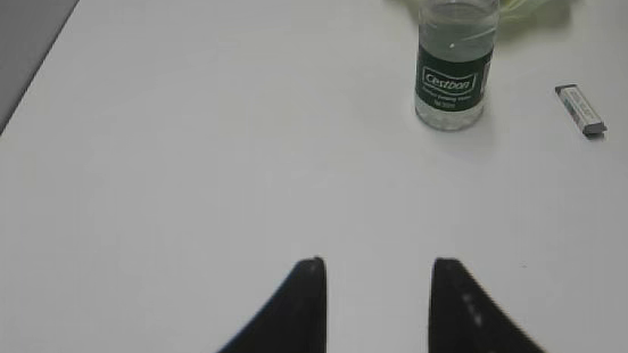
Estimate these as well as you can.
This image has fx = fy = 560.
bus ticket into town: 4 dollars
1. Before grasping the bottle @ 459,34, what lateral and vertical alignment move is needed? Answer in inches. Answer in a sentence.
Go 2.5 in right and 0.4 in up.
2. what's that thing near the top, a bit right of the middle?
a bottle of water
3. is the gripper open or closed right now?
it's open
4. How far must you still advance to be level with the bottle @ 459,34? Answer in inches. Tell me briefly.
The bottle @ 459,34: 12.0 in.
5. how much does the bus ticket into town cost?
4 dollars
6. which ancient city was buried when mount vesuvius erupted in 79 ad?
pompeii was buried by that eruption, along with nearby herculaneum.
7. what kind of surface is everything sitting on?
it's all on a plain, smooth white surface that looks like a tabletop.
